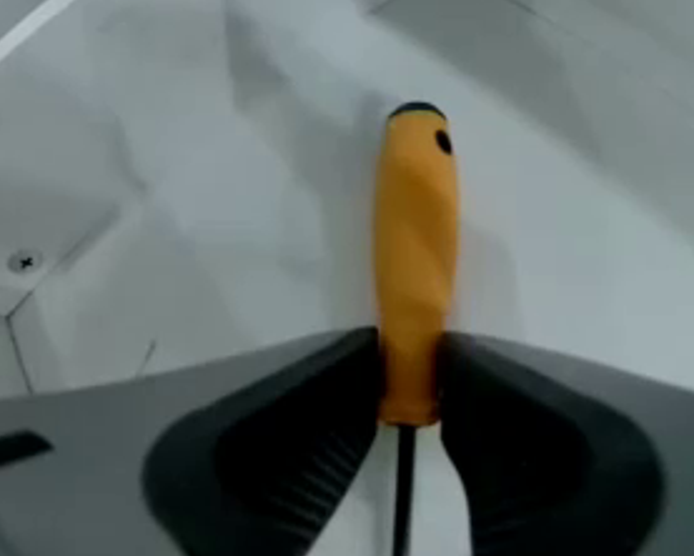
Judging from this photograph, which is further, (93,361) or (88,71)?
(93,361)

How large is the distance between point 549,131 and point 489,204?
3.9 centimetres

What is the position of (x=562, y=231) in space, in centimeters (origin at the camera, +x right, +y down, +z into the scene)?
(7.6, -1.3, 12.1)

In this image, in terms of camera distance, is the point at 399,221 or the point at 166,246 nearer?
the point at 399,221

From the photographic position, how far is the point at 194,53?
0.124 meters

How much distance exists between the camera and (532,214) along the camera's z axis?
0.410 feet

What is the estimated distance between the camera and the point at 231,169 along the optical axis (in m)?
0.152

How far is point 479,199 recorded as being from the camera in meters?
0.130

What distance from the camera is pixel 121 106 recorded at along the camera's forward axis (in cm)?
12.5

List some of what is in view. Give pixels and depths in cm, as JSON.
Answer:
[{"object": "screwdriver", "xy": [417, 254], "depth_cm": 11.1}, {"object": "open drawer", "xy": [637, 169], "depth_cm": 11.4}]

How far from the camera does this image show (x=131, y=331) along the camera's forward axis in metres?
0.148

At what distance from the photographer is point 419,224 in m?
0.110

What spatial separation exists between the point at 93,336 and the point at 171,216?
0.059 meters

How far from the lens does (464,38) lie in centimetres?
13.9

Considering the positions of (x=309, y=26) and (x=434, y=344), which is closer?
(x=434, y=344)

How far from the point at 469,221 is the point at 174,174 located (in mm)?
125

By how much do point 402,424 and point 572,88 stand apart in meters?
0.142

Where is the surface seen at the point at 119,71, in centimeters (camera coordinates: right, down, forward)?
(-8.4, -6.6, 11.4)
